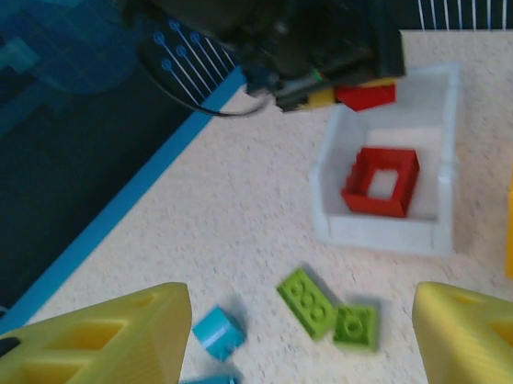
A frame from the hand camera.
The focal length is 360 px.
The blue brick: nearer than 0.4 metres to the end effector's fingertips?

Yep.

